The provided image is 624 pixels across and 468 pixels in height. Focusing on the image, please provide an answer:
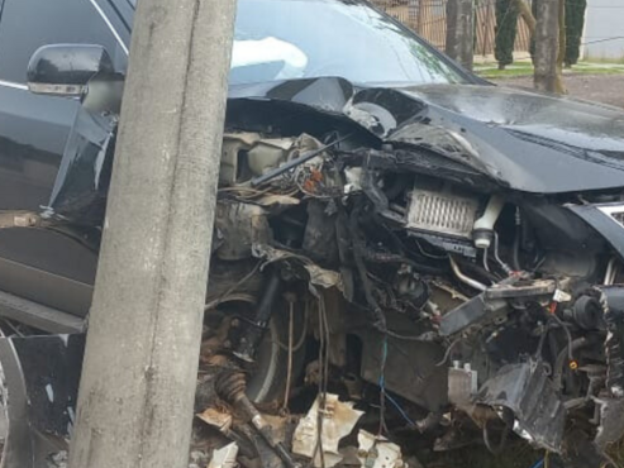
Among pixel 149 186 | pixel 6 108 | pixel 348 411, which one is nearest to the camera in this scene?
pixel 149 186

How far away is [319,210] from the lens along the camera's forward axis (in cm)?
359

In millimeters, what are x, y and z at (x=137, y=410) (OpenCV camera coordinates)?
(-489, 494, 3132)

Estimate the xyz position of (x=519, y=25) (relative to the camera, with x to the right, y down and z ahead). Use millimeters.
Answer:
(5489, -5543, 30165)

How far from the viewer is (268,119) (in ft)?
12.9

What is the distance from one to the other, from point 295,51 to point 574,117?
111 cm

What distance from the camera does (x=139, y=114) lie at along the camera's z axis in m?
3.09

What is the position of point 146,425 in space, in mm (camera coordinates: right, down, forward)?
(-466, 538, 3145)

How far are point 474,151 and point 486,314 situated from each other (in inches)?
20.4

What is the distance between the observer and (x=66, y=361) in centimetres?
354

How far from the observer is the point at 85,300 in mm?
4105

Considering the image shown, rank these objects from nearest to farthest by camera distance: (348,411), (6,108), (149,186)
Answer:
1. (149,186)
2. (348,411)
3. (6,108)

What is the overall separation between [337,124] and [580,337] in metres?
1.07

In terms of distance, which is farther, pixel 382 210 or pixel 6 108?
pixel 6 108

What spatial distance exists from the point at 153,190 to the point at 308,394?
3.99 ft

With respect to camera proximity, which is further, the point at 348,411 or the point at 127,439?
the point at 348,411

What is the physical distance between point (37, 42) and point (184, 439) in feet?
6.61

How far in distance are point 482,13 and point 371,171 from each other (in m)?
26.5

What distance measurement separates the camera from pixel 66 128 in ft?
13.5

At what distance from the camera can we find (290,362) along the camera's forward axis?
389 cm

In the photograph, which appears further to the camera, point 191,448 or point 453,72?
point 453,72

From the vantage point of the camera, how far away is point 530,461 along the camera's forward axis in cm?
401

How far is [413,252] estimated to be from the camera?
11.5 ft
